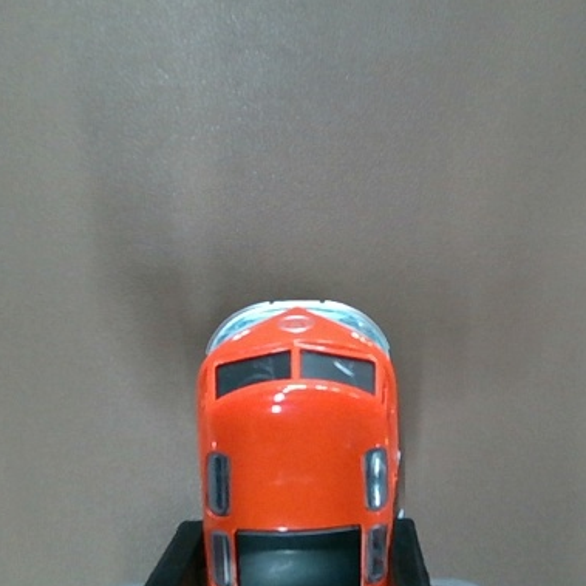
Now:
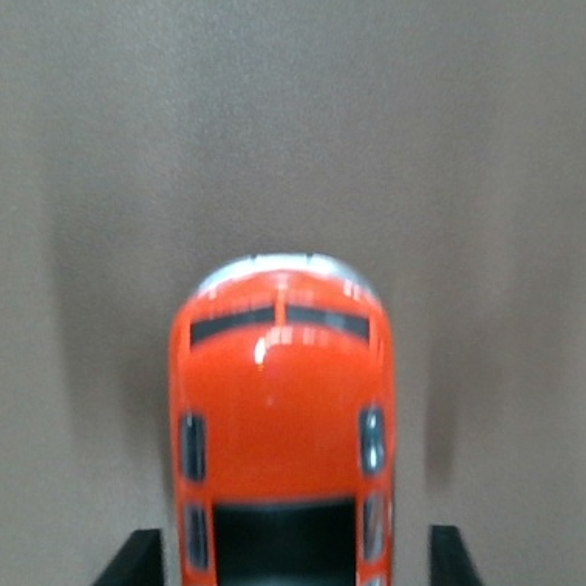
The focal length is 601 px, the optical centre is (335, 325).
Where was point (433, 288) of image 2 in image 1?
out of view
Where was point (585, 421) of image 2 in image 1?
out of view
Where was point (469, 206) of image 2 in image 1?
out of view
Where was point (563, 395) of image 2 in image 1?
out of view
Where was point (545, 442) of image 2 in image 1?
out of view
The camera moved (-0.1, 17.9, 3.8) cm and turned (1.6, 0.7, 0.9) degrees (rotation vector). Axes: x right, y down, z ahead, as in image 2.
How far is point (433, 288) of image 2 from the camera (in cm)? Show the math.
Match in image 1: out of view, so can't triangulate
Depth ≈ 15.8 cm
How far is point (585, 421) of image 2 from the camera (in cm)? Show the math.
Match in image 1: out of view, so can't triangulate
Depth ≈ 16.7 cm
